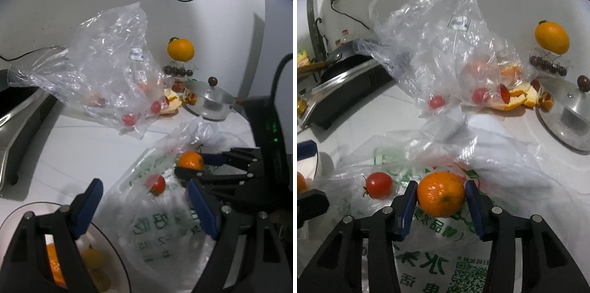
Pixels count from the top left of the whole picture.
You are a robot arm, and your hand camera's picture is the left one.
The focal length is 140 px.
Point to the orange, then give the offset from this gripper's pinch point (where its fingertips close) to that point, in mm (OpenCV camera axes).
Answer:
(190,160), offset (65, -14, 60)

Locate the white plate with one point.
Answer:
(10, 225)

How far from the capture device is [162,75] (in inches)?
14.70

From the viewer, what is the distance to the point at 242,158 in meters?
0.157

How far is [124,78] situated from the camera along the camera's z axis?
0.242 m

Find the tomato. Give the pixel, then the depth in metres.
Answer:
(156, 184), 0.168 metres

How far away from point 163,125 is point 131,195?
0.194 meters

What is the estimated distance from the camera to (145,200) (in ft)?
0.544

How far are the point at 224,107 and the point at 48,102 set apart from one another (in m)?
0.450

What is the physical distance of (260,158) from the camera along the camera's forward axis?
13.2cm

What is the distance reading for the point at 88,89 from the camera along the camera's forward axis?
0.857 ft

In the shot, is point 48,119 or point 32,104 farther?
point 48,119

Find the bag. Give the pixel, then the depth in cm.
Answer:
(156,229), 14.7 cm

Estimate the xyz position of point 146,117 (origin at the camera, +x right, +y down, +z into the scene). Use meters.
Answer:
(0.001, -0.062, 0.294)

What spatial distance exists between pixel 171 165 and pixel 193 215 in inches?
3.22

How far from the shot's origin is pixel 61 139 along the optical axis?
24.7 cm

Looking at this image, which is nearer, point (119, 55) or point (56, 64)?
point (119, 55)

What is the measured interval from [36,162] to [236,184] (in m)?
0.309

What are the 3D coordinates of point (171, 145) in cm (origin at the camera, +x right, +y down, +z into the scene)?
(3.2, -0.2, 17.9)

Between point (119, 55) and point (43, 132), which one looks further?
point (43, 132)

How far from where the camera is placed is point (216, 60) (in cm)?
53.6
